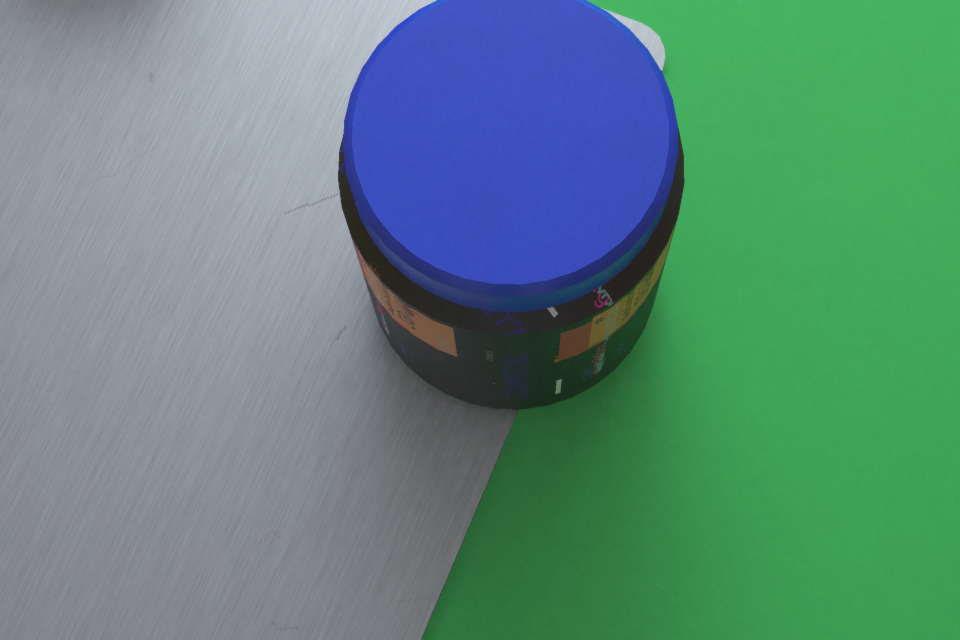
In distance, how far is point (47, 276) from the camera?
1.418 feet

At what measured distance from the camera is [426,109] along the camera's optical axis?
33.6cm

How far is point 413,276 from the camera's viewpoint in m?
0.34

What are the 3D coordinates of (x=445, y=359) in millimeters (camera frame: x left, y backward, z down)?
(8, -378, 9)

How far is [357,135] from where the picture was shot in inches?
13.18

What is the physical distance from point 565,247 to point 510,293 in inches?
0.56

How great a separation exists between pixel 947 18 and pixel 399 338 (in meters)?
0.18

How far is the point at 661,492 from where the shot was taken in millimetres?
416

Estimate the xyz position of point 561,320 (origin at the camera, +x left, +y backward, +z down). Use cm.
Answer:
(-1.7, -34.3, 0.0)

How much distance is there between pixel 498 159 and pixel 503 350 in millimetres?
46

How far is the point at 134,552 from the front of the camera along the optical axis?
41.2 cm

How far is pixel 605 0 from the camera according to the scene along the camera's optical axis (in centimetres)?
45.2

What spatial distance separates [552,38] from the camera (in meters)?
0.34

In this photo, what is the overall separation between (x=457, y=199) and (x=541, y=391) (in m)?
0.08

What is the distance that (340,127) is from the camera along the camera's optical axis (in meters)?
0.44

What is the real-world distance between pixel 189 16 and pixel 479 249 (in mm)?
162

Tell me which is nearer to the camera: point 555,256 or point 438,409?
point 555,256

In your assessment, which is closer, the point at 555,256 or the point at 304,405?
the point at 555,256

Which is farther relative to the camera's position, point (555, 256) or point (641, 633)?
point (641, 633)

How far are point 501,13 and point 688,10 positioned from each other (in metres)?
0.12

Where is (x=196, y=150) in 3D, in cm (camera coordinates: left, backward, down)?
(7.6, -44.1, -4.5)
